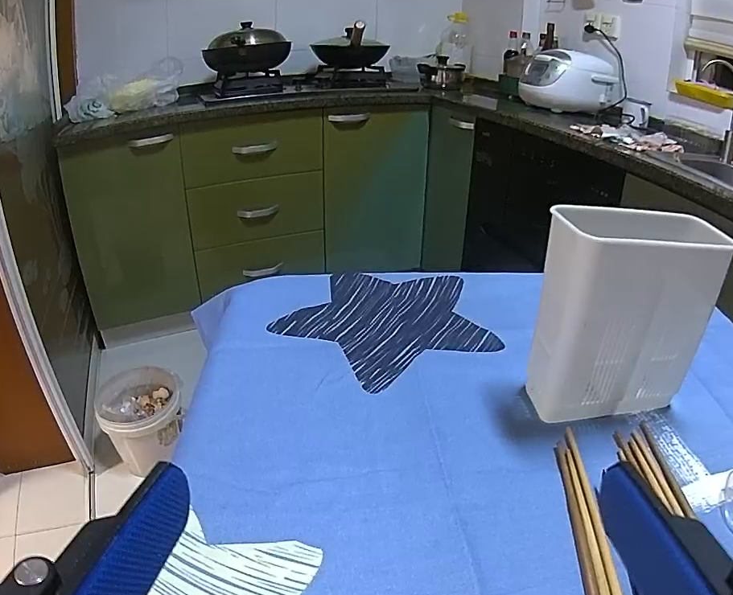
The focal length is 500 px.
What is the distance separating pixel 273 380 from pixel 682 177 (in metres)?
0.88

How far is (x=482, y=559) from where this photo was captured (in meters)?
0.26

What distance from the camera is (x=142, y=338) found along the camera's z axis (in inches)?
66.41

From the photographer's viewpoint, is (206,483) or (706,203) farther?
(706,203)

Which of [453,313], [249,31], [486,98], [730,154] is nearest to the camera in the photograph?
[453,313]

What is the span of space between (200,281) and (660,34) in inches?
71.23

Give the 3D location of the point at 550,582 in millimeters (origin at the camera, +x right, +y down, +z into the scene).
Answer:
(106, 166, 239)

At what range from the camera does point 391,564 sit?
0.26 metres

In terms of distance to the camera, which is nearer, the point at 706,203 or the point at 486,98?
the point at 706,203

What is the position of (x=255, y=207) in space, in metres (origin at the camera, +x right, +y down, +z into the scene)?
(-0.376, -0.308, 1.633)

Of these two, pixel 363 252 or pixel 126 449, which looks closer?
pixel 126 449

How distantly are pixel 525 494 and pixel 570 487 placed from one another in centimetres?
3.3

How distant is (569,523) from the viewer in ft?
0.91

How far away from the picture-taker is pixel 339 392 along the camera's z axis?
395 millimetres

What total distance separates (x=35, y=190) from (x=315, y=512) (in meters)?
1.28

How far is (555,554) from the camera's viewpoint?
0.26m

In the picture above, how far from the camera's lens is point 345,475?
0.32m

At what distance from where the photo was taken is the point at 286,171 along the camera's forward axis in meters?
1.61

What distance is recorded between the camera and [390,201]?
1.83 metres

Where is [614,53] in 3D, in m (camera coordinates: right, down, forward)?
(0.875, -0.903, 1.472)

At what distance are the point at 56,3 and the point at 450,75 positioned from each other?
1.54 metres

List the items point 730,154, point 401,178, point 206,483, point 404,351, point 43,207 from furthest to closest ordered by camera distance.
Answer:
point 401,178
point 43,207
point 730,154
point 404,351
point 206,483

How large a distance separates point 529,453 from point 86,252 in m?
1.56
